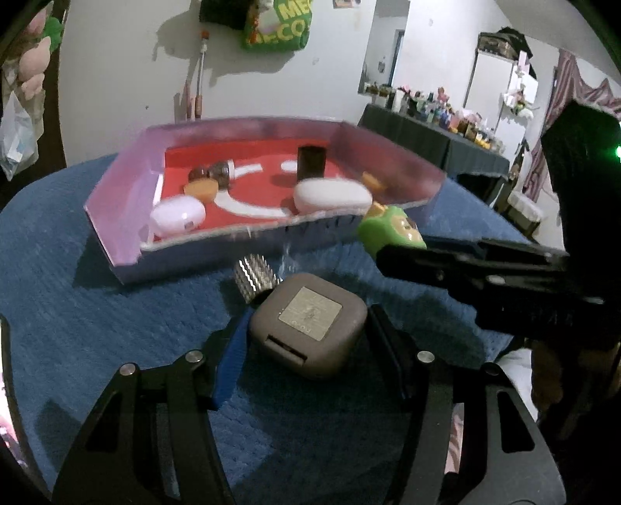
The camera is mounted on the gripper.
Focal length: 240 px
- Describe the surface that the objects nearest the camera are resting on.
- They are on a surface covered with textured blue fabric.
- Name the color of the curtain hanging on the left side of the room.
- The curtain is on the right side of the room, not the left, and it is a dusky mauve-purple.
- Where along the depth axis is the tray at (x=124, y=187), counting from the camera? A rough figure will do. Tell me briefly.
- 7 inches.
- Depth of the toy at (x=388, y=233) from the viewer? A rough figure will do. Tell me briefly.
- 5 inches.
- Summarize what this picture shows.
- Black gripper jaws are positioned around a rounded taupe case in front of an open box of small items, with another black gripper at the right holding a green object in a room with white walls.
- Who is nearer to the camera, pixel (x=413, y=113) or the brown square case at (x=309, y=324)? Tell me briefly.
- It looks like the brown square case at (x=309, y=324) is nearer.
